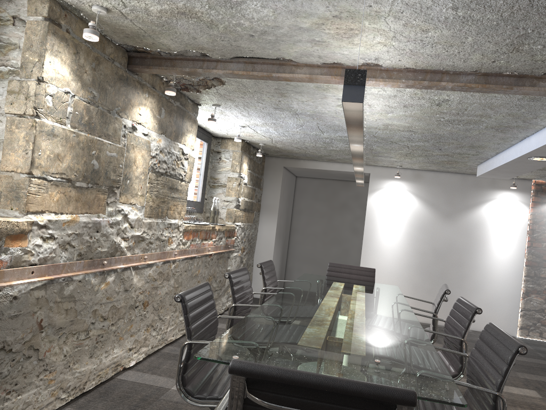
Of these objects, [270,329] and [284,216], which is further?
[284,216]

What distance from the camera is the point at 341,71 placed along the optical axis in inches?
110

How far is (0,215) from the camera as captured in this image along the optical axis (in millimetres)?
2249

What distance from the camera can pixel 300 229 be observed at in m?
8.43

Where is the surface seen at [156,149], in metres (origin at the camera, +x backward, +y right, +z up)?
(-3.49, -0.86, 0.41)

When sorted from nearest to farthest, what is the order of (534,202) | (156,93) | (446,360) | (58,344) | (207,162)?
1. (58,344)
2. (446,360)
3. (156,93)
4. (207,162)
5. (534,202)

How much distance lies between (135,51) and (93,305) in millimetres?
1633

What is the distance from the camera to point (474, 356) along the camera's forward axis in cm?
224

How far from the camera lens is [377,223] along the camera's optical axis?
685cm

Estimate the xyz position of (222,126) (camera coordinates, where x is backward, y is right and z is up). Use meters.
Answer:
(-5.20, -0.56, 0.86)

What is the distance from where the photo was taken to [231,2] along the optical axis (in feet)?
6.93

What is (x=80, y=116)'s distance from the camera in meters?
2.58

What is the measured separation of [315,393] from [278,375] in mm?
120

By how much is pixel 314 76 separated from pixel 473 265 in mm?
4827

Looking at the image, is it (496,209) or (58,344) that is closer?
(58,344)

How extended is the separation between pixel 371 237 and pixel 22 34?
17.8ft

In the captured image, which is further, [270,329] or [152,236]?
[152,236]

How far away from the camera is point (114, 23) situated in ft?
8.30

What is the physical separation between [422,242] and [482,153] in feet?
6.67

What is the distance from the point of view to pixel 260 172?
273 inches

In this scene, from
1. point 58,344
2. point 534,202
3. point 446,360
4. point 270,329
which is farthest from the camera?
point 534,202

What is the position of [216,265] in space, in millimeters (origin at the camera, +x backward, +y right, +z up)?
(-5317, -633, -681)

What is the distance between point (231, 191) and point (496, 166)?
119 inches
